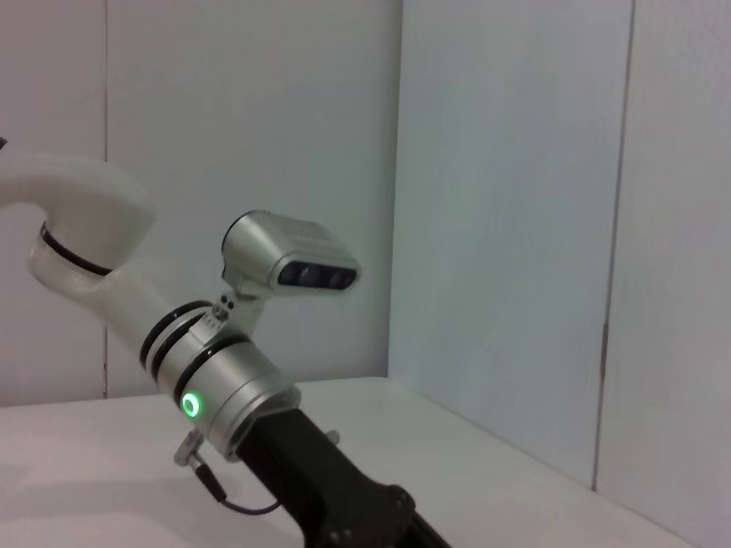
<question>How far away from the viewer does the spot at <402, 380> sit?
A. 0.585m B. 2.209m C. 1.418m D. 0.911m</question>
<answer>D</answer>
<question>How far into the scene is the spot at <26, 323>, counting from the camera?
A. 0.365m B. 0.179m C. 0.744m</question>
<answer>C</answer>
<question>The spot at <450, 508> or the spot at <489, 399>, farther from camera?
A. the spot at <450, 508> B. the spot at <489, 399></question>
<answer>B</answer>
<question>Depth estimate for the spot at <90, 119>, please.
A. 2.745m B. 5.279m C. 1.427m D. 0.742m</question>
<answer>D</answer>
